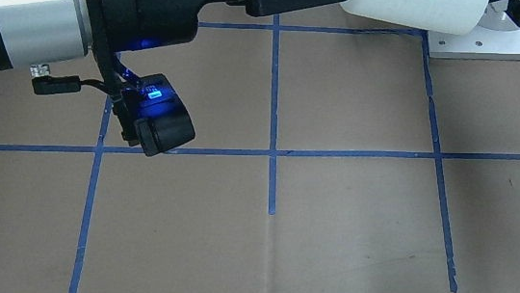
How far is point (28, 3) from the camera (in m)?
0.33
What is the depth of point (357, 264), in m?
0.89
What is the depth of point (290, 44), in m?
1.08
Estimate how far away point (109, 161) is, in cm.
94.6
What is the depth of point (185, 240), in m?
0.90
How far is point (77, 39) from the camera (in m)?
0.35
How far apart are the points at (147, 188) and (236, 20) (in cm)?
33.8
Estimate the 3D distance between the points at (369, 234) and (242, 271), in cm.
17.7
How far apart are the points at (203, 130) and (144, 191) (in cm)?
12.9
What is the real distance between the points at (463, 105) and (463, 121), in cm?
3.1
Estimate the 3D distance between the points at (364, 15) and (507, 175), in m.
0.60
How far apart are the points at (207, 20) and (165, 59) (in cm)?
10.4
